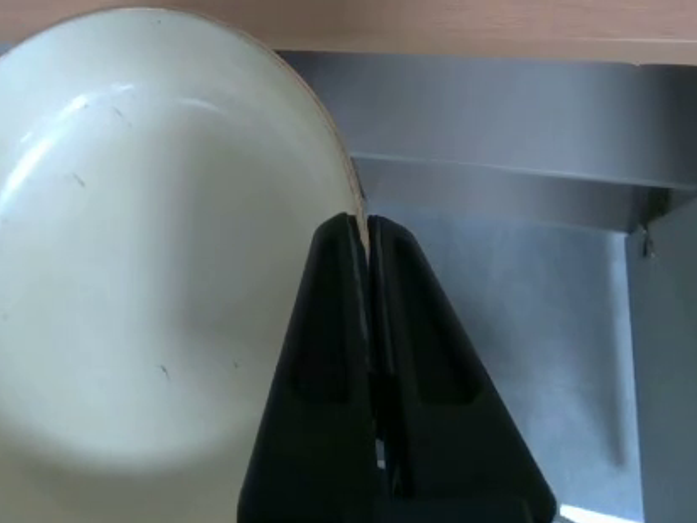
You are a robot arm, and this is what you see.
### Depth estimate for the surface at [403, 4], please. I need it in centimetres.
21.2 centimetres

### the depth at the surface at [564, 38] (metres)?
0.196 metres

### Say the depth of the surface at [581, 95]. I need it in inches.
20.4 inches

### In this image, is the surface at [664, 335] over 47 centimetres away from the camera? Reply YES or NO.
YES

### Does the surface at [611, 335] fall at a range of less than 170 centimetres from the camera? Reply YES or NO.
YES

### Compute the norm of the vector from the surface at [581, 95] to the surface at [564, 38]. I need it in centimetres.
35.8 centimetres

